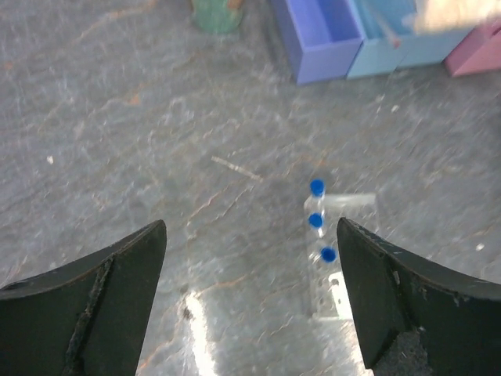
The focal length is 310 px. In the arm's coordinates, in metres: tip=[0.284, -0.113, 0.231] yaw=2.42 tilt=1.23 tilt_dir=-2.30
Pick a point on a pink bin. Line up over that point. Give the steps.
Pink bin: pixel (477, 54)
Going straight down, the gripper lands at: (246, 270)
Error right in the picture ~ 0.294 m
Error up in the picture ~ 0.264 m
Picture right, in the arm's axes = (cos(yaw), sin(yaw)) = (cos(2.42), sin(2.42)) = (-0.751, 0.661)
Picture up, in the arm's axes = (-sin(yaw), cos(yaw)) = (-0.661, -0.751)
Move = error right * picture right + error up * picture up = 0.294 * (-0.751, 0.661) + 0.264 * (-0.661, -0.751) = (-0.395, -0.004) m
New position = tip + move = (0.284, -0.113) + (-0.395, -0.004) = (-0.111, -0.117) m
Length of the move = sqrt((-0.395)**2 + (-0.004)**2) = 0.395 m
Lined up before moving (within 0.02 m)? 0.395 >= 0.02, so no
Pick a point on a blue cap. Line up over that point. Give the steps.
Blue cap: pixel (317, 187)
Going straight down, the gripper lands at: (246, 270)
Error right in the picture ~ 0.066 m
Error up in the picture ~ 0.069 m
Picture right, in the arm's axes = (cos(yaw), sin(yaw)) = (cos(2.42), sin(2.42)) = (-0.751, 0.661)
Picture up, in the arm's axes = (-sin(yaw), cos(yaw)) = (-0.661, -0.751)
Move = error right * picture right + error up * picture up = 0.066 * (-0.751, 0.661) + 0.069 * (-0.661, -0.751) = (-0.095, -0.008) m
New position = tip + move = (0.284, -0.113) + (-0.095, -0.008) = (0.189, -0.121) m
Length of the move = sqrt((-0.095)**2 + (-0.008)**2) = 0.095 m
Lined up before moving (within 0.02 m)? 0.095 >= 0.02, so no
